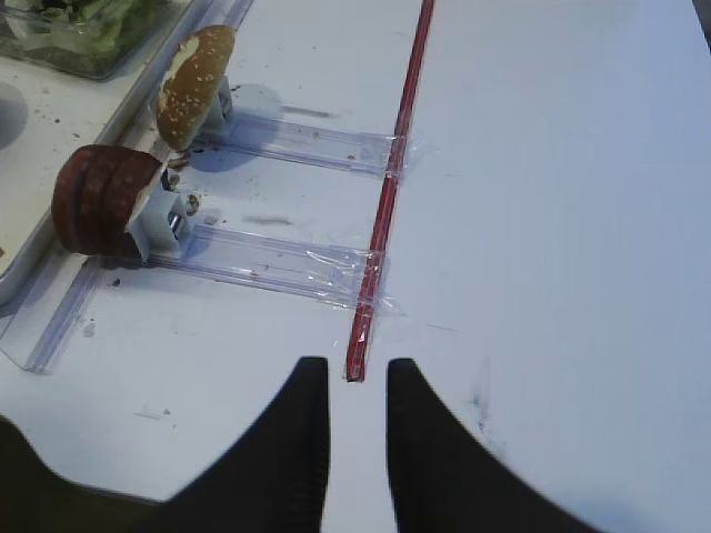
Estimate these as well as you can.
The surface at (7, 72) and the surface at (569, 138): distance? That's roughly 439mm.
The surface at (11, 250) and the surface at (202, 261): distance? That's roughly 113mm.
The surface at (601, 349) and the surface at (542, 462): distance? That's roughly 79mm.
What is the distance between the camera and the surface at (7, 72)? Its depth is about 424mm.
